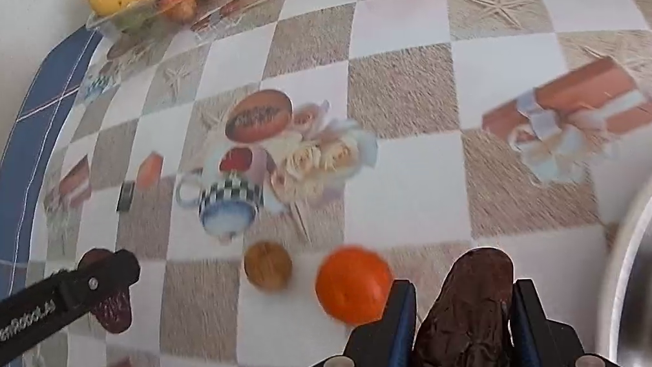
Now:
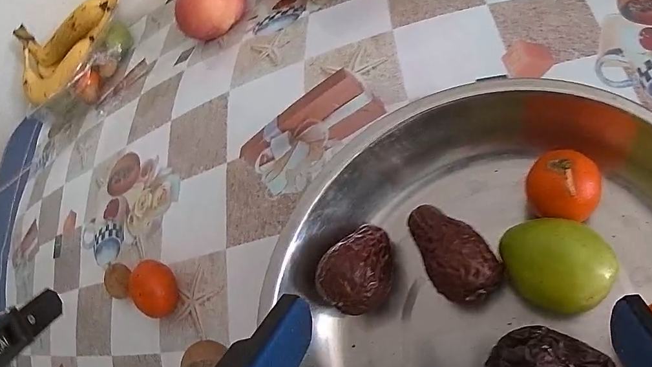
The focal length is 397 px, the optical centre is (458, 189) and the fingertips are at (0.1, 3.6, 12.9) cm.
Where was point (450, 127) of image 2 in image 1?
out of view
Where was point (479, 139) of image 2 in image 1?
out of view
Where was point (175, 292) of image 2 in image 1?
[388, 293]
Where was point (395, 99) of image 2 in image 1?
out of view
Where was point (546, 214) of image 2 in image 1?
out of view
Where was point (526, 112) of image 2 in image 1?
out of view
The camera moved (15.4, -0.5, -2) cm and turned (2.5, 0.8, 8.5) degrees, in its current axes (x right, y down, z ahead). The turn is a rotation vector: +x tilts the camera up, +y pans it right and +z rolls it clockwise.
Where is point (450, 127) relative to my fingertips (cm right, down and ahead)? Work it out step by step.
Match in image 1: out of view, so can't triangulate
Estimated depth ~ 20.1 cm
Right of the camera = (x - centre x) * depth / focal length = (450 - 458) * 20.1 / 397 = -0.4 cm
Down from the camera = (y - centre y) * depth / focal length = (127 - 189) * 20.1 / 397 = -3.1 cm
From the fingertips = (right, down, depth) - fingertips = (-0.4, -3.1, 20.1) - (0.1, 3.6, 12.9) = (-0.5, -6.7, 7.2) cm
Is that point where the fingertips would close? no
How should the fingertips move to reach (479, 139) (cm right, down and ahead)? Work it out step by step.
Match in image 1: out of view, so can't triangulate
Estimated depth ~ 20.6 cm
Right of the camera = (x - centre x) * depth / focal length = (479 - 458) * 20.6 / 397 = 1.1 cm
Down from the camera = (y - centre y) * depth / focal length = (139 - 189) * 20.6 / 397 = -2.6 cm
From the fingertips = (right, down, depth) - fingertips = (1.1, -2.6, 20.6) - (0.1, 3.6, 12.9) = (1.0, -6.2, 7.7) cm
Is that point where the fingertips would close? no
